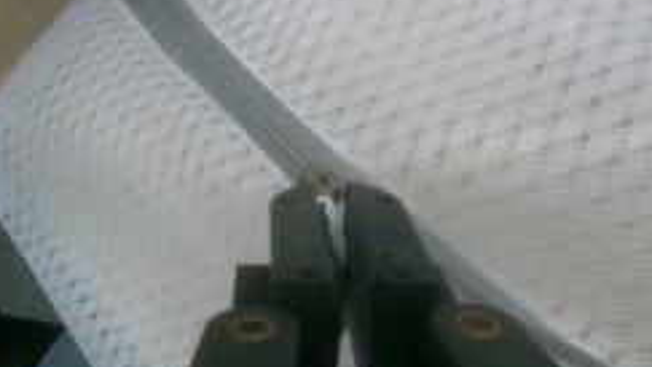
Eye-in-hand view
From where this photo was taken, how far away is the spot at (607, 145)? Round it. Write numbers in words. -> Fourteen centimetres
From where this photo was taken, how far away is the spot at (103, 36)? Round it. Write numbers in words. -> Nineteen centimetres
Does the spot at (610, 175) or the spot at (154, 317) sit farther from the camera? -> The spot at (154, 317)
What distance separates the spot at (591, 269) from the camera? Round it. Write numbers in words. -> Fourteen centimetres
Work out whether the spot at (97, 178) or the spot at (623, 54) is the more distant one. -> The spot at (97, 178)
